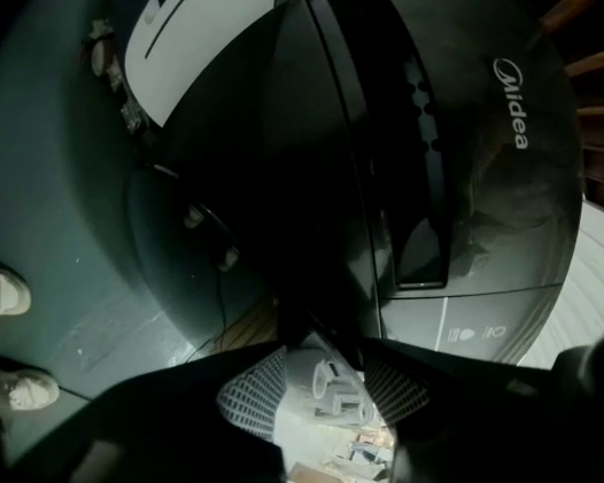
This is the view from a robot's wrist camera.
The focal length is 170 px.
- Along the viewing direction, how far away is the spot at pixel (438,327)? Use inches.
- ~3.3 in
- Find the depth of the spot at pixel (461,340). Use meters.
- ~0.077 m
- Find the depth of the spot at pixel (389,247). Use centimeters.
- ~8.9 cm
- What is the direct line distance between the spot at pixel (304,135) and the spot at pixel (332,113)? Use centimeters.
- ~1.7 cm
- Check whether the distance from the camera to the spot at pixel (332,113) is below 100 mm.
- Yep
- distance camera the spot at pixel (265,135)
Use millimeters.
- ~88 mm
